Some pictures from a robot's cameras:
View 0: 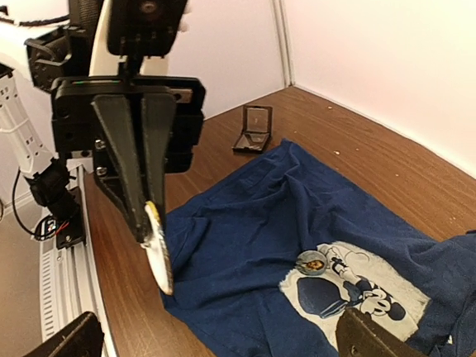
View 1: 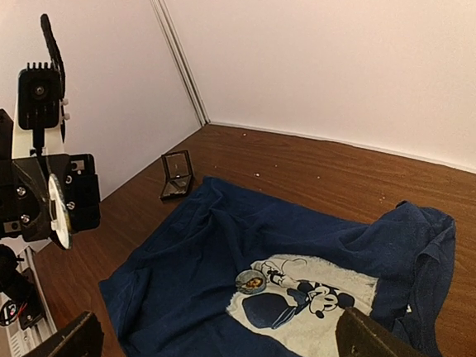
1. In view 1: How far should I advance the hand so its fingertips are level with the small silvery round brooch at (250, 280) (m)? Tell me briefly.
Looks like 0.224 m.
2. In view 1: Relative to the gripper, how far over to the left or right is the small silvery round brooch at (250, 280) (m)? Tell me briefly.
0.047 m to the right, roughly.
